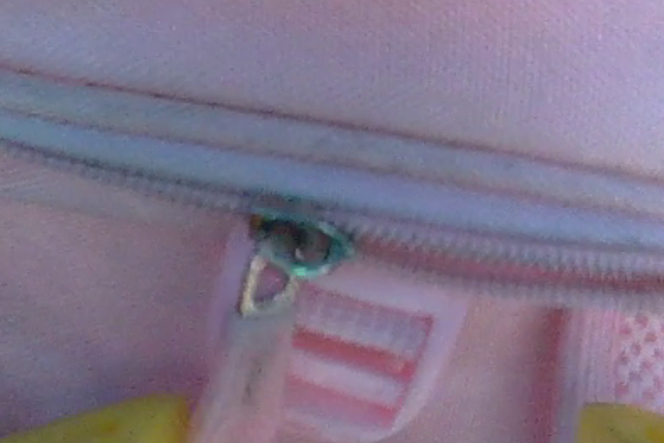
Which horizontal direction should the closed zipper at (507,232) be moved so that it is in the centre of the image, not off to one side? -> left
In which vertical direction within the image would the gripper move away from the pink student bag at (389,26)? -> down
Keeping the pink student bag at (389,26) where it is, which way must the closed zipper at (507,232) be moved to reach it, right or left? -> left
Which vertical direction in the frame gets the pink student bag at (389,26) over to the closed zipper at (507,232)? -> down
